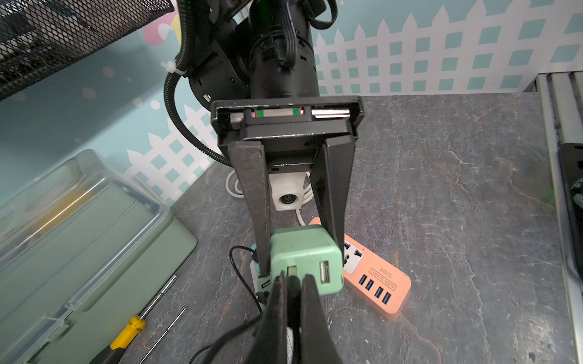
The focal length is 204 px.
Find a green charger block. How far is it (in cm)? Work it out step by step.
Position in the image: (310, 267)
Endpoints: (271, 261), (341, 259)
Span in the image = sqrt((341 - 271)^2 + (261 - 259)^2) = 70 px
True span: about 4.0 cm
Depth = focal length * true span / span in the image = 204 * 4.0 / 70 = 11.7 cm
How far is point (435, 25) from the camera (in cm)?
45.6
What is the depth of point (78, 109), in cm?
42.4
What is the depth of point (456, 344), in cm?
21.6
